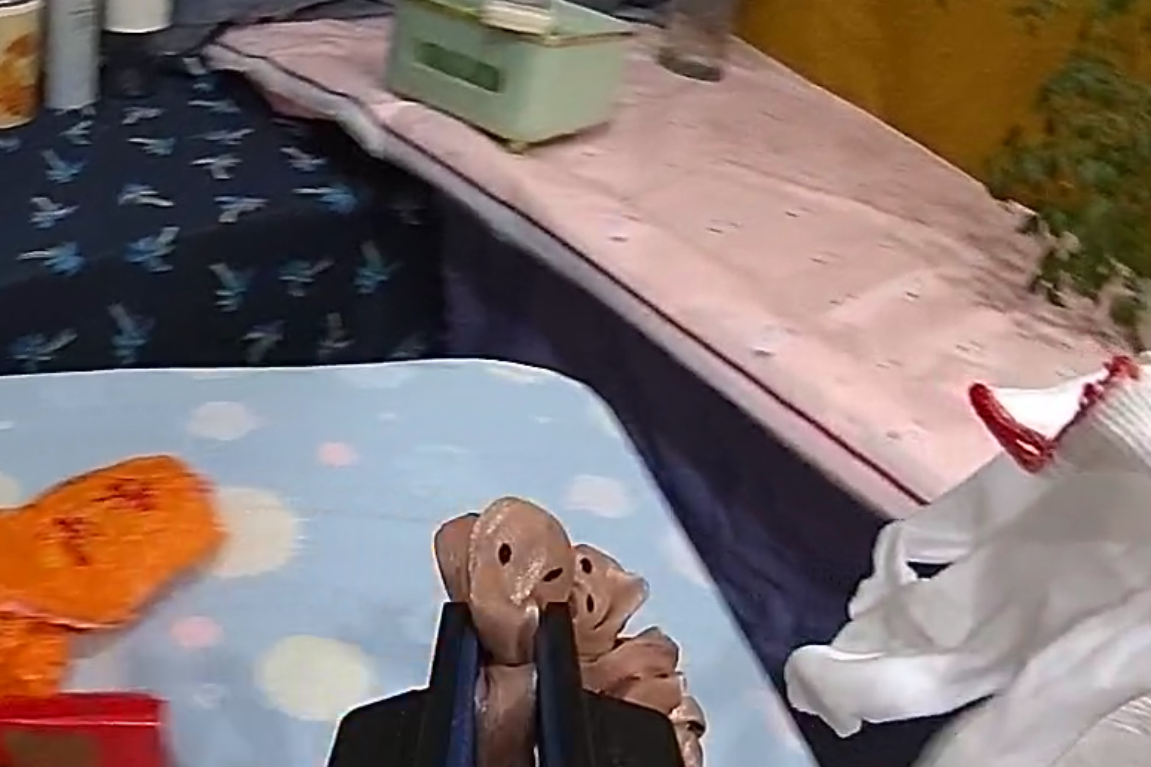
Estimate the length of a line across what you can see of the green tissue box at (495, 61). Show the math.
Actual size ≈ 21.2 cm
Endpoints: (392, 35), (617, 92)
Apparent size = √((617 − 392)² + (92 − 35)²) = 232 px
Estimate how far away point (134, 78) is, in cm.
95.6
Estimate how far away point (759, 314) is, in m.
0.595
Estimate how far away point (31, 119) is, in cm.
84.4
